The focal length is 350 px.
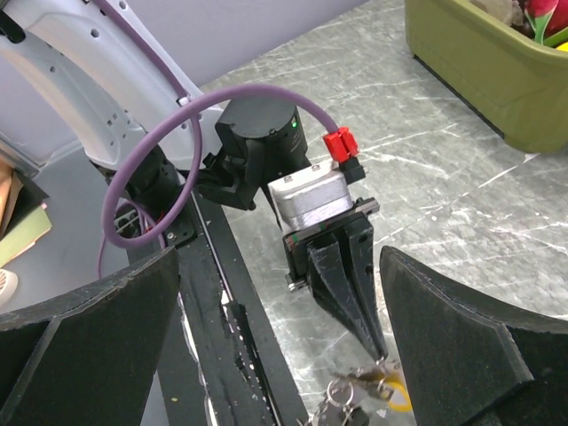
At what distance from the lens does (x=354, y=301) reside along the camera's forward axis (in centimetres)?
28.0

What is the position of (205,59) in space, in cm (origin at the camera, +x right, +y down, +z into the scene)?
(-18.2, -32.5, 74.1)

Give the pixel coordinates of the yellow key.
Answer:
(397, 396)

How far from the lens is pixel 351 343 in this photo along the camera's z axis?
40.7 cm

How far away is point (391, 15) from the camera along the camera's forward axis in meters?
0.713

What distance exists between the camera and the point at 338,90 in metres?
0.636

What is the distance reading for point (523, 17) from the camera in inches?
17.35

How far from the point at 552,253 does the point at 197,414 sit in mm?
457

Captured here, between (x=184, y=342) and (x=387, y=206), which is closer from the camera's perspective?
(x=184, y=342)

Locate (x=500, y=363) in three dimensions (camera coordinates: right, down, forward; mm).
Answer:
(39, 28, 64)

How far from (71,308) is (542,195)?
20.56 inches

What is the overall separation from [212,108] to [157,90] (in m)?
0.048

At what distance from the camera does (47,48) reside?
29.2 centimetres

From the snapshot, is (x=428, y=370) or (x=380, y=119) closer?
(x=428, y=370)

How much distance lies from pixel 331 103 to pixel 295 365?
0.436 metres

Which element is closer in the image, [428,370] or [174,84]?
[428,370]

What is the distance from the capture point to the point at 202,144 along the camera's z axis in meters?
0.322

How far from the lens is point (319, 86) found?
2.141 ft
